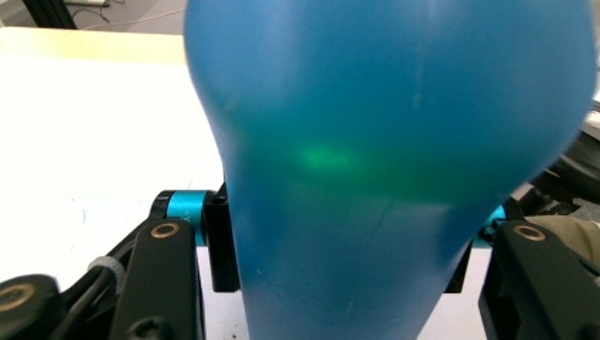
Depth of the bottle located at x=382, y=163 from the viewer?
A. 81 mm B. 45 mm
B
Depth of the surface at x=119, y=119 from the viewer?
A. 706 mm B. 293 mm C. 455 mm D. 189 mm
B
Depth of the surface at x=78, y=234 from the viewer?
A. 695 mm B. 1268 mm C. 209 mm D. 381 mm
C
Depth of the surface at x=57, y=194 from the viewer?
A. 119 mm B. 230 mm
B
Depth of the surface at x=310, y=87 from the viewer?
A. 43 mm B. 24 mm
A
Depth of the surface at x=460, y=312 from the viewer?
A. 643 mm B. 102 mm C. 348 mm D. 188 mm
D
